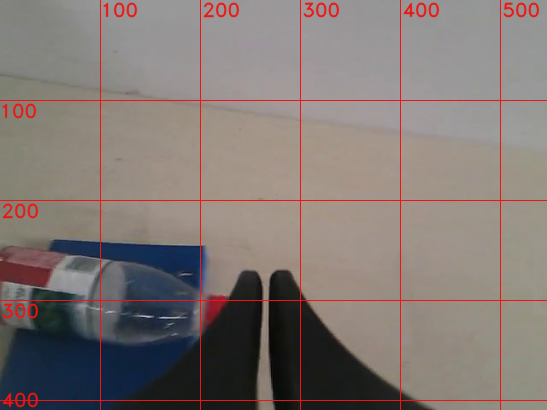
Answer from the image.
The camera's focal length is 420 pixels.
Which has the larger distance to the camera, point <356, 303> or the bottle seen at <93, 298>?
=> point <356, 303>
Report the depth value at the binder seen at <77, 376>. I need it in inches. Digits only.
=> 13.2
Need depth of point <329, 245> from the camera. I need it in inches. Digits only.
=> 18.1
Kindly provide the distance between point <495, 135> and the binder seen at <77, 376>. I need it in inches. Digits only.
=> 22.4
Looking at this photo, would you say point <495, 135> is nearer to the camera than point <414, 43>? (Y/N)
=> N
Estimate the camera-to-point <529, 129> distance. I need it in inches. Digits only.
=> 22.4
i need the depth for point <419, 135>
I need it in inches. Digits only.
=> 23.6
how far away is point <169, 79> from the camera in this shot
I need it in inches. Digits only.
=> 22.1
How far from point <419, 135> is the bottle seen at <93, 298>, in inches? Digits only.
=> 18.5
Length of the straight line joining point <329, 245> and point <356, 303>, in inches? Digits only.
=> 2.8
